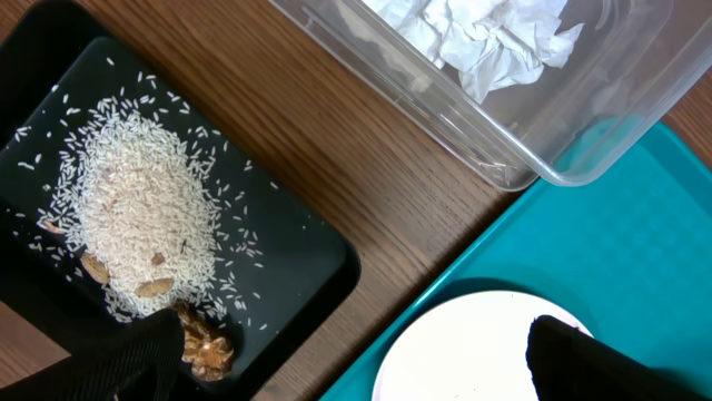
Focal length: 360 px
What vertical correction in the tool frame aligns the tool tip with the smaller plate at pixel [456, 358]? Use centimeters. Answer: down: 16.7 centimeters
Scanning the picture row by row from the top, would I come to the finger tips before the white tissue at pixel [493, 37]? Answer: no
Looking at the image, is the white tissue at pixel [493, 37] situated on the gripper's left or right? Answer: right
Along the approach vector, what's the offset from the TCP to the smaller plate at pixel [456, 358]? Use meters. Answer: 0.133 meters
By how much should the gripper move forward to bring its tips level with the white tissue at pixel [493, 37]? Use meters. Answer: 0.181 meters
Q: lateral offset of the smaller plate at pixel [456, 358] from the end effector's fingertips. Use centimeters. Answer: right: 8.0 centimeters
